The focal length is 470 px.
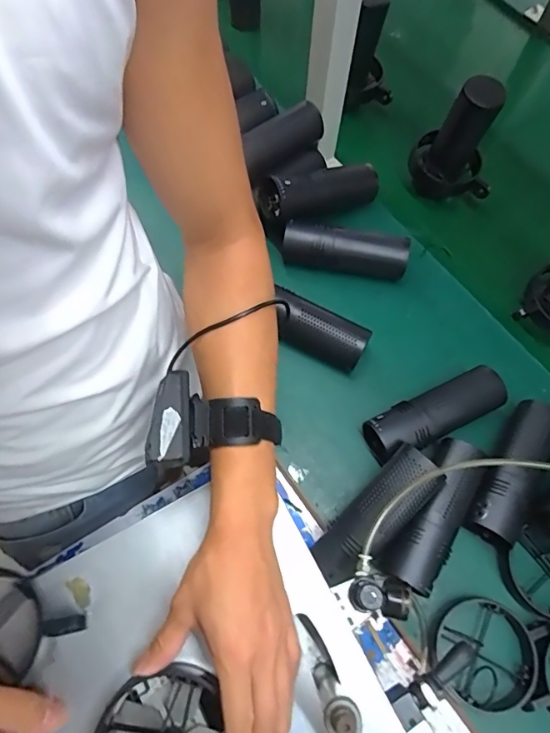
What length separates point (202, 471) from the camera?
1.814 feet

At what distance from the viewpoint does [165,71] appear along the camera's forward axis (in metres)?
0.247

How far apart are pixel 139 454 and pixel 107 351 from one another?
0.145 m

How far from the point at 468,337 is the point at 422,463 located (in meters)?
0.241

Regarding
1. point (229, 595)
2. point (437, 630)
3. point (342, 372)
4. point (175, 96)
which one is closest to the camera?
point (175, 96)

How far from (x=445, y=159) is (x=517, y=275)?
0.644ft

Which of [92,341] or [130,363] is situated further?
[130,363]

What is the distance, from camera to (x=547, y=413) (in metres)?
0.533

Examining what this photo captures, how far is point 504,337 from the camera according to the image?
2.026ft

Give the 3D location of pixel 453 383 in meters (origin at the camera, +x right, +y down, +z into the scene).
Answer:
(0.206, 0.020, 0.540)

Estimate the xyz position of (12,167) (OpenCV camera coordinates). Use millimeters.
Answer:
(-114, -87, 204)

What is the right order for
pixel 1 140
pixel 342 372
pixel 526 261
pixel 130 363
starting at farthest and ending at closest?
1. pixel 526 261
2. pixel 342 372
3. pixel 130 363
4. pixel 1 140

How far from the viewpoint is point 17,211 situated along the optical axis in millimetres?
219

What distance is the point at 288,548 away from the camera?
0.389m

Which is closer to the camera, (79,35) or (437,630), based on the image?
(79,35)

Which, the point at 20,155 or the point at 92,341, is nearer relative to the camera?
the point at 20,155

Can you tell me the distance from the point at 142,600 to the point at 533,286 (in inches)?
22.18

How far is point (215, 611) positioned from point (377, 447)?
0.282 metres

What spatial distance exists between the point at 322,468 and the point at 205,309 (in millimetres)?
266

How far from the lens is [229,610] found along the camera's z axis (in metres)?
0.307

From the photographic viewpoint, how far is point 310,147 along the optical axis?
65.4 centimetres

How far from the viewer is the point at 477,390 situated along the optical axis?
0.540 metres

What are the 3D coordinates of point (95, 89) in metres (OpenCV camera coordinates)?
(-0.084, -0.129, 0.218)
